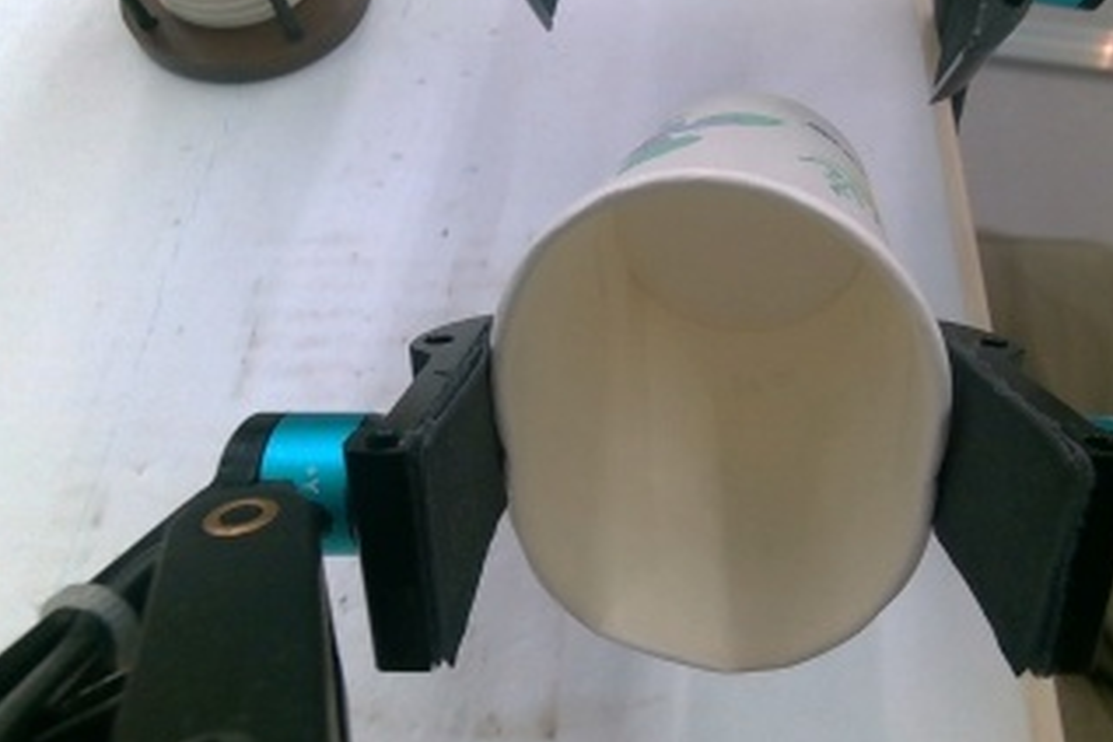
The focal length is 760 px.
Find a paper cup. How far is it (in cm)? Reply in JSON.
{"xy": [726, 372], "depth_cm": 15.8}
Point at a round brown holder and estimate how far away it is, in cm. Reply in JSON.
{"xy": [229, 57], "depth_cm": 32.1}
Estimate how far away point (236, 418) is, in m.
0.262
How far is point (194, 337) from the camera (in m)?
0.275
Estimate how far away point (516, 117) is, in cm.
32.1
